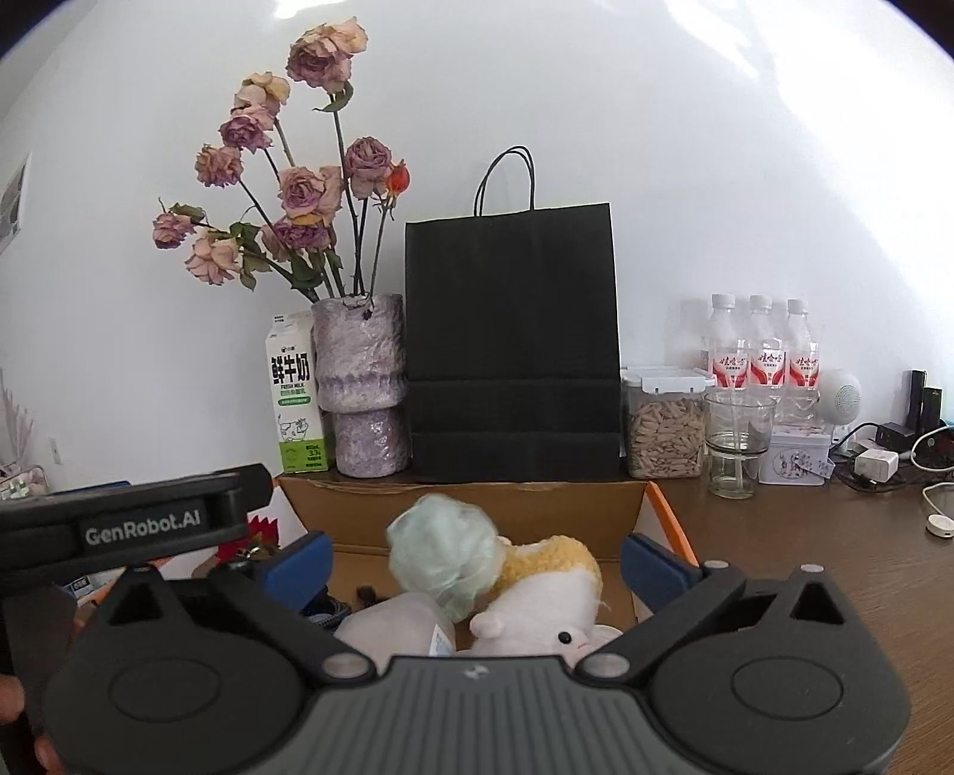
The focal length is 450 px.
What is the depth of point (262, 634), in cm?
6.2
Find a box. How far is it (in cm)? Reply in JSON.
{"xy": [306, 448], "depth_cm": 61.9}
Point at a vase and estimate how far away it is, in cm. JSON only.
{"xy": [359, 334], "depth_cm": 53.5}
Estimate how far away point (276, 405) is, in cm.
60.3
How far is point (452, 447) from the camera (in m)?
0.55
